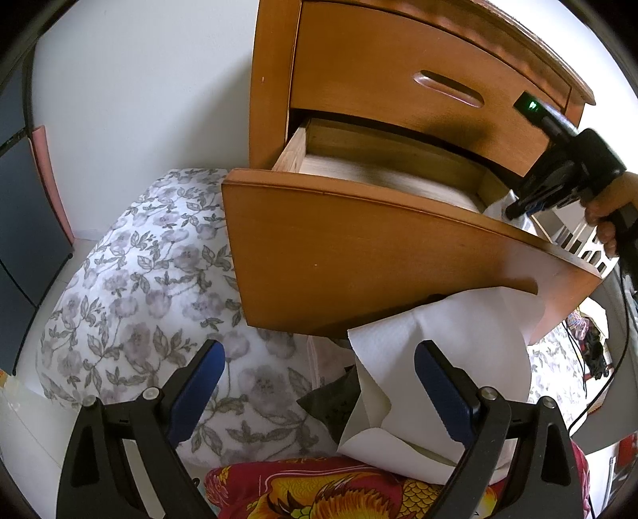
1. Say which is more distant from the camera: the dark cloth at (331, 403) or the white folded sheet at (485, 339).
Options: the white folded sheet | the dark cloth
the dark cloth
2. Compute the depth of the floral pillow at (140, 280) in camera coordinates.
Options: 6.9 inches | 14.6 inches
14.6 inches
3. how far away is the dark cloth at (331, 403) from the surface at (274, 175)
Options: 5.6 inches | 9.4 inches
9.4 inches
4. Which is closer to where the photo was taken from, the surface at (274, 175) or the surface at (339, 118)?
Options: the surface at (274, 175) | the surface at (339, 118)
the surface at (274, 175)
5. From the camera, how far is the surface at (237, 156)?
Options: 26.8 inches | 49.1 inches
26.8 inches
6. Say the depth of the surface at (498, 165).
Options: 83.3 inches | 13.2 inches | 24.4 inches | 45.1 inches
13.2 inches
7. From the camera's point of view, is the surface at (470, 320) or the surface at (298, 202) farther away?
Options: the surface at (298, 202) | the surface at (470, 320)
the surface at (470, 320)
